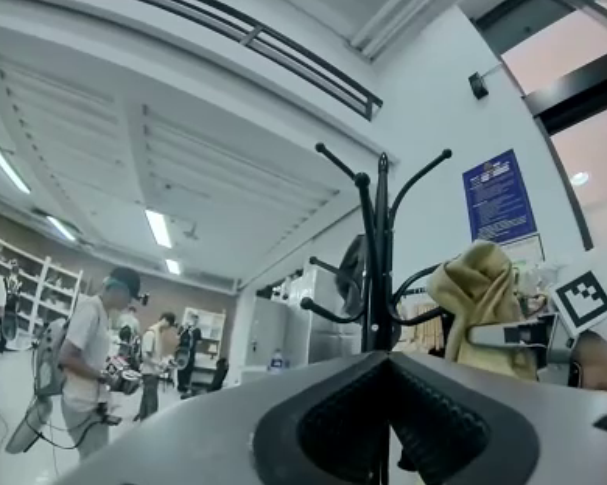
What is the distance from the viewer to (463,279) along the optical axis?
274 mm

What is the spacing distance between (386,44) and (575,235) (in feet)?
10.559

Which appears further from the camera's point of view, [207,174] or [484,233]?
[207,174]

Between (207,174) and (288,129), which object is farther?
(207,174)

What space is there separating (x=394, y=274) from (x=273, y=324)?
80.6 centimetres

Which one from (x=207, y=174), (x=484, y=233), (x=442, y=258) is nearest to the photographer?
(x=484, y=233)

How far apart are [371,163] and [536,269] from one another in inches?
52.46

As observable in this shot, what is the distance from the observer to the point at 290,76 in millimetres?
1374

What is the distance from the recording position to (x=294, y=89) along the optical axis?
136.6 cm

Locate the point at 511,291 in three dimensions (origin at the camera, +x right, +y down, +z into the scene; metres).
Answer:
(0.273, 0.071, 0.231)

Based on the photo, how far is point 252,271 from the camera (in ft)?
16.113

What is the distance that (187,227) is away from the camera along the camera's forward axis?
2.800 metres

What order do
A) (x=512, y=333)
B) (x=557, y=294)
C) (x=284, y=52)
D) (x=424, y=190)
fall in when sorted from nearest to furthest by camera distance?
(x=557, y=294) < (x=512, y=333) < (x=424, y=190) < (x=284, y=52)

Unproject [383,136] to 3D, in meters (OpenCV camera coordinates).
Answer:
(0.573, -0.825, 1.622)

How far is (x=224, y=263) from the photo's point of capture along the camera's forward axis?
5.086 m

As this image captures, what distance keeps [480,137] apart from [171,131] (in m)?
2.226

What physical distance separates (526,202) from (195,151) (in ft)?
7.832

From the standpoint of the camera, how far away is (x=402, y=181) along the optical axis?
60.05 inches

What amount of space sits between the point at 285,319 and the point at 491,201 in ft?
4.434

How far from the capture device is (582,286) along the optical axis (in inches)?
5.45

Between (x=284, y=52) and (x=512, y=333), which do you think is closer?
(x=512, y=333)

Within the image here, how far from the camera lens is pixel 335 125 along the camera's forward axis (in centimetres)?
151.2

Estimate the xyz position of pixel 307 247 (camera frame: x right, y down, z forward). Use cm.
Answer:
(4.3, 6.5, 286.5)
